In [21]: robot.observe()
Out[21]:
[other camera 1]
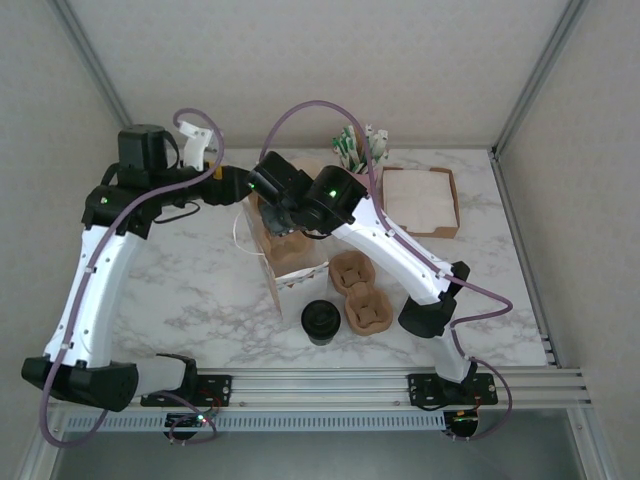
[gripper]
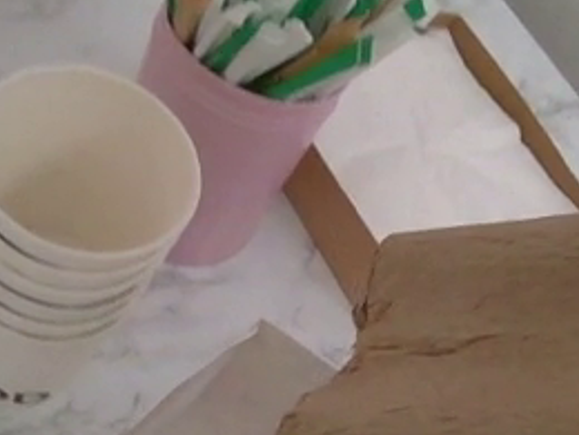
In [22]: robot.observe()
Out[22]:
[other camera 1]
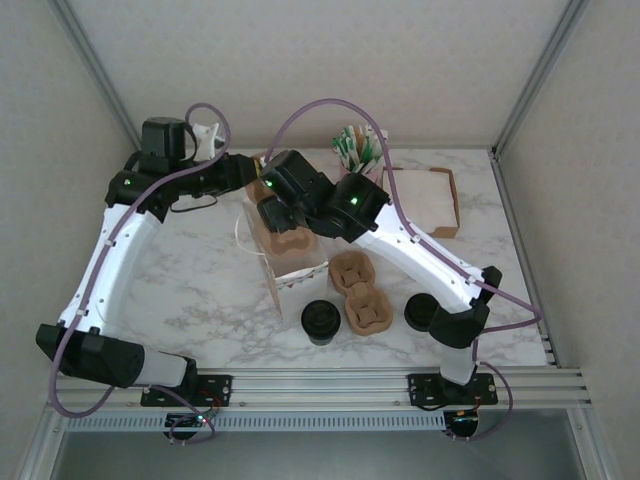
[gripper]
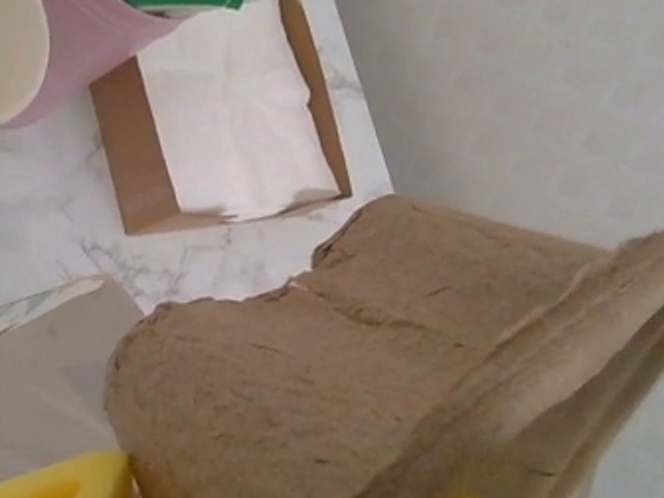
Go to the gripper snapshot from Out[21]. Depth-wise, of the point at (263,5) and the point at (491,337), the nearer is the point at (491,337).
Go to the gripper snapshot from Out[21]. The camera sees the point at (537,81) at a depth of 82 centimeters.
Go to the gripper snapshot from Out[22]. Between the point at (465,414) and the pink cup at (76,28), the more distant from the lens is the pink cup at (76,28).
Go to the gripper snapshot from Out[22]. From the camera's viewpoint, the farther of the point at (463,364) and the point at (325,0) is the point at (325,0).
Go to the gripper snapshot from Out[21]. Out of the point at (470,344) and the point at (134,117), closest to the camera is the point at (470,344).
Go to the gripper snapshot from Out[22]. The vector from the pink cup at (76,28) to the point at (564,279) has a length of 35 centimeters.
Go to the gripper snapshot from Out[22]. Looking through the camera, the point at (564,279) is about 9 centimeters away.
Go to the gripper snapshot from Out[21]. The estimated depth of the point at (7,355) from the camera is 40 centimeters.
